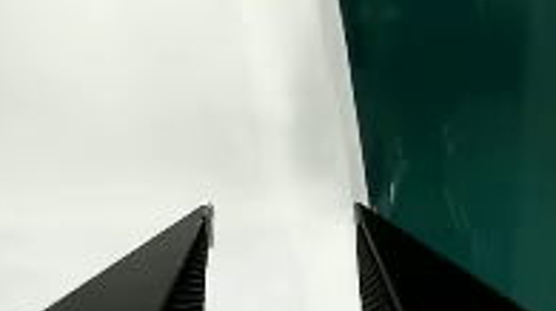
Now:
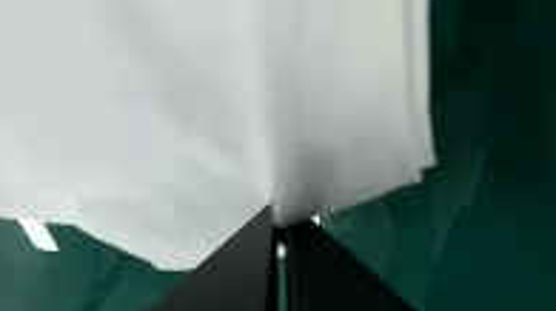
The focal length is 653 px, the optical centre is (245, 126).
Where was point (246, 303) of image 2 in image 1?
on the gripper
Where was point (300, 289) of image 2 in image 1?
on the gripper
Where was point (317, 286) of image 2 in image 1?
on the gripper
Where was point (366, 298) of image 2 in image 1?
on the gripper
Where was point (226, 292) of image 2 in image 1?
on the gripper
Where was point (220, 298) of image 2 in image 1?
on the gripper
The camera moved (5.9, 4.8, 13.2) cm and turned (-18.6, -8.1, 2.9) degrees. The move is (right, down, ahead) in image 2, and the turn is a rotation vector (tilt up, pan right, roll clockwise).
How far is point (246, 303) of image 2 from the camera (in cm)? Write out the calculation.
Match in image 1: it moves with the camera, so can't triangulate
Depth ~ 11.3 cm
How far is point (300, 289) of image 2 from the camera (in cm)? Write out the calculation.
Match in image 1: it moves with the camera, so can't triangulate
Depth ~ 12.4 cm
